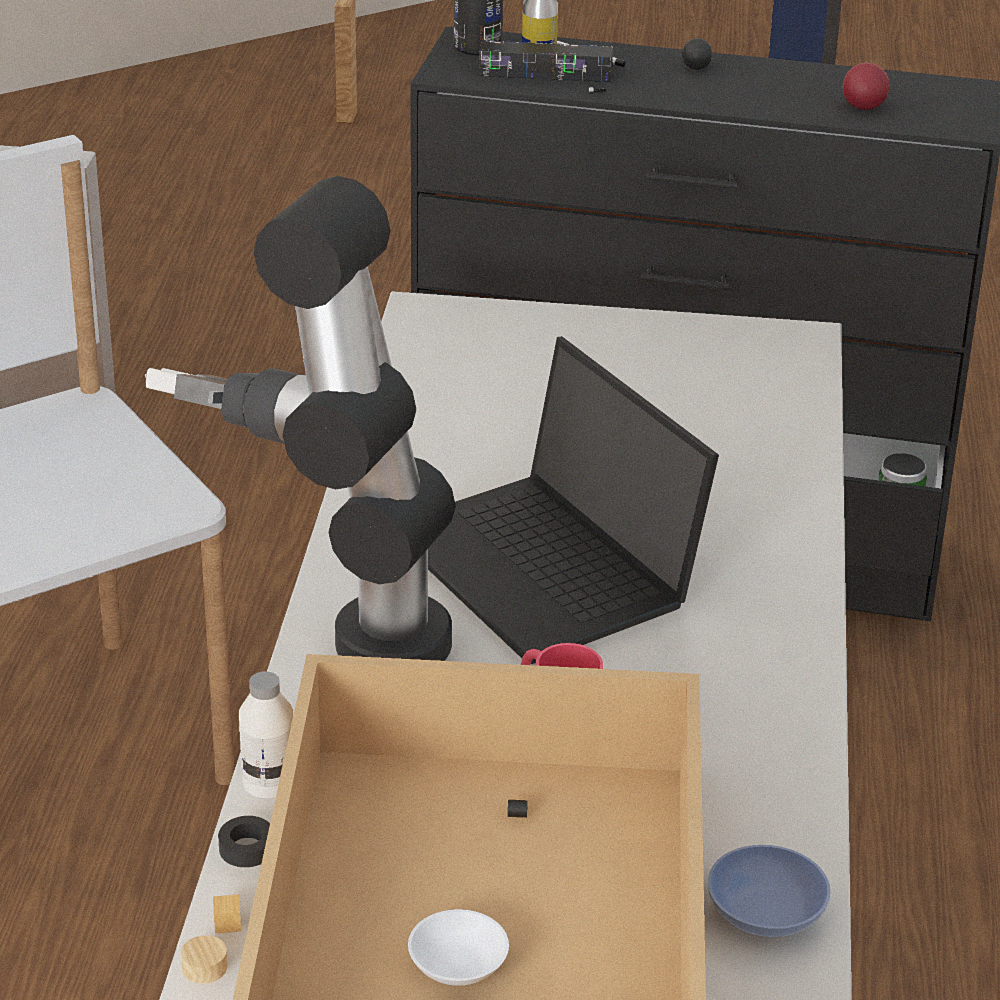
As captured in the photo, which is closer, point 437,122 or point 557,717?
point 557,717

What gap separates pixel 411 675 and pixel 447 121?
4.206ft

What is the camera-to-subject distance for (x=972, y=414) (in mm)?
4267

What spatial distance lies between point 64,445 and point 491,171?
29.45 inches

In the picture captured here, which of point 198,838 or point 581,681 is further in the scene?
point 198,838

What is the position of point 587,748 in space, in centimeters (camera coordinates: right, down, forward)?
(9.0, 25.6, 241.0)

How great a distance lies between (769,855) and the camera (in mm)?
2281

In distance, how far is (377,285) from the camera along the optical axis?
464.4 centimetres

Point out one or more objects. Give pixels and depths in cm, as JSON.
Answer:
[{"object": "bowl", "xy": [458, 946], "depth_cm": 219.3}, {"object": "cube", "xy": [226, 913], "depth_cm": 219.9}]

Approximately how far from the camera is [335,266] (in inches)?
90.43

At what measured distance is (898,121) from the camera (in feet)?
10.941

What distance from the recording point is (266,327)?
14.737ft

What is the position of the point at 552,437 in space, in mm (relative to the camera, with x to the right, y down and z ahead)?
(63, -75, 2821)

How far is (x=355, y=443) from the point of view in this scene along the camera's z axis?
2331 millimetres

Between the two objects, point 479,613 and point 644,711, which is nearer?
point 644,711

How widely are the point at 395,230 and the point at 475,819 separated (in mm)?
2656

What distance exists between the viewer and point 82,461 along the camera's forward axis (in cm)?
322.1

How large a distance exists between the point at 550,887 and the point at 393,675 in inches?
10.78
